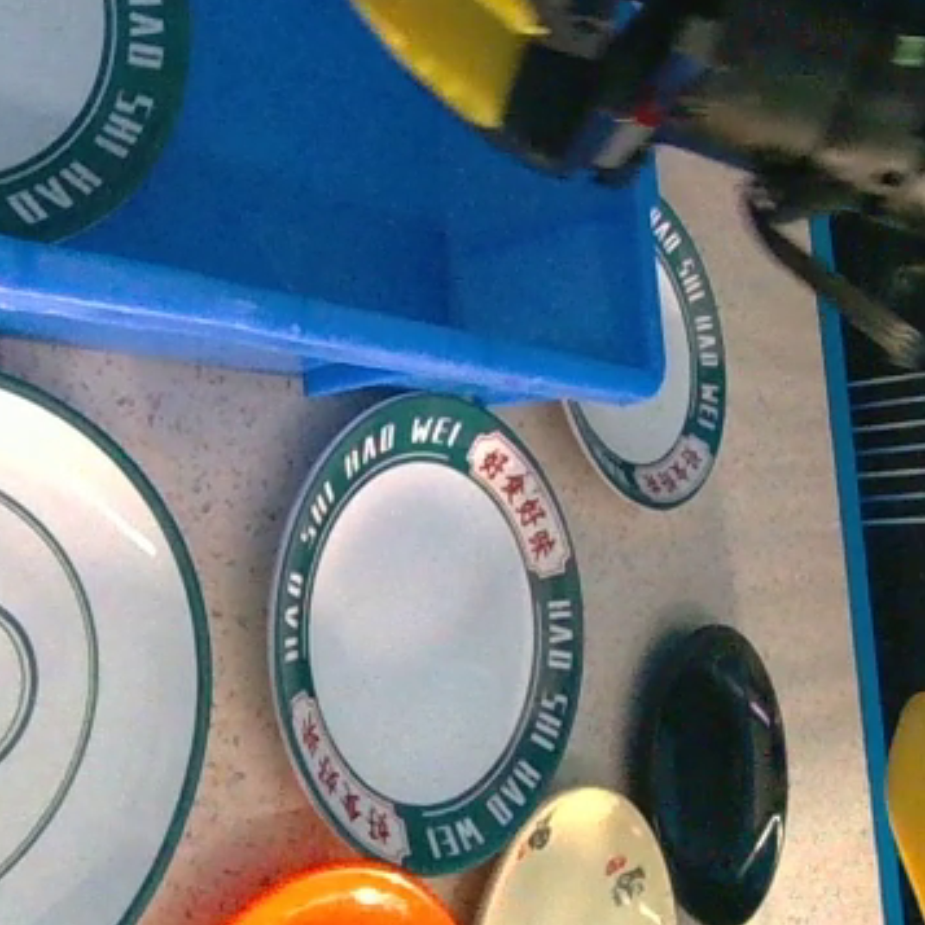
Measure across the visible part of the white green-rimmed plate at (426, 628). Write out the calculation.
Real size ≈ 17.6 cm
Edge pixels: (426, 395), (426, 874)
Size in the image = 874 - 395 = 479 px
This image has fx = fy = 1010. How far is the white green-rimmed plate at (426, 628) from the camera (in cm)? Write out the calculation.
Distance from the camera = focal length * real size / size in the image = 1010 * 17.6 / 479 = 37.1 cm
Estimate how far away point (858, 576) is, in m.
0.762
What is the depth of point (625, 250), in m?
0.385
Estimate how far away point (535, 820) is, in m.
0.418
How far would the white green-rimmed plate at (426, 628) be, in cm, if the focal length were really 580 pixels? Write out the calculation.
Distance from the camera = focal length * real size / size in the image = 580 * 17.6 / 479 = 21.3 cm
